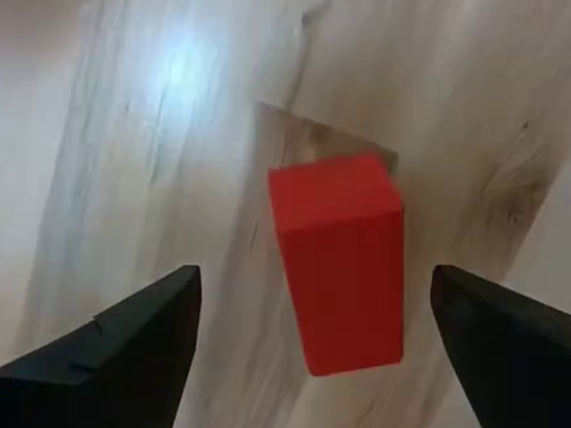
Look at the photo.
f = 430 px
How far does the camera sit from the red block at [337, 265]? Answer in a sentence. The distance between the camera and the red block at [337, 265] comes out to 9.9 centimetres.
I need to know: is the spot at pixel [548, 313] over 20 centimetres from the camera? no
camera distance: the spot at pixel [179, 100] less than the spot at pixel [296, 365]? yes
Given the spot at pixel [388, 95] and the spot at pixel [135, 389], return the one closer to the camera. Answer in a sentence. The nearer to the camera, of the spot at pixel [388, 95] and the spot at pixel [135, 389], is the spot at pixel [135, 389].
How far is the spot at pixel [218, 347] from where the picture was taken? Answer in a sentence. The range from the camera to the spot at pixel [218, 347] is 13.2 centimetres.
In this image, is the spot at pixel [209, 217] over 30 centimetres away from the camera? no
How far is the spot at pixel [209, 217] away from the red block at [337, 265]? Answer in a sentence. Taking depth into account, the spot at pixel [209, 217] and the red block at [337, 265] are 4.2 centimetres apart.
